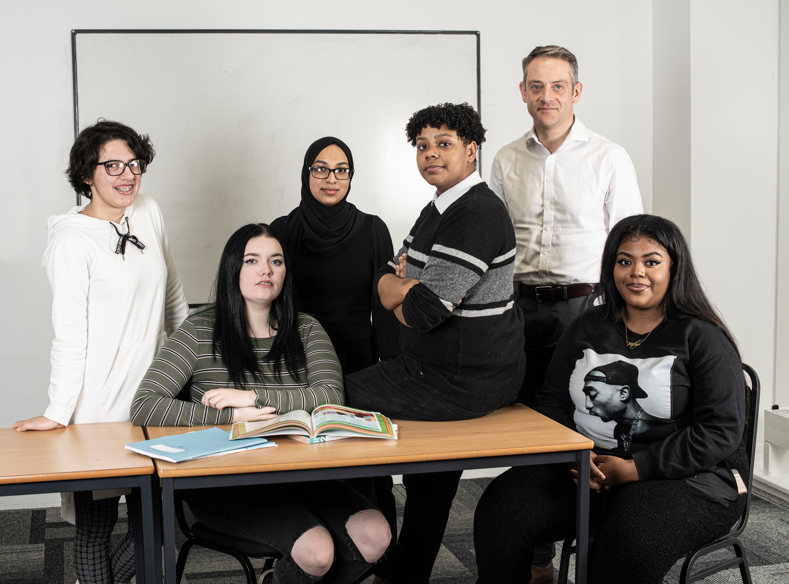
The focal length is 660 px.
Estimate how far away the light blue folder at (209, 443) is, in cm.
159.3
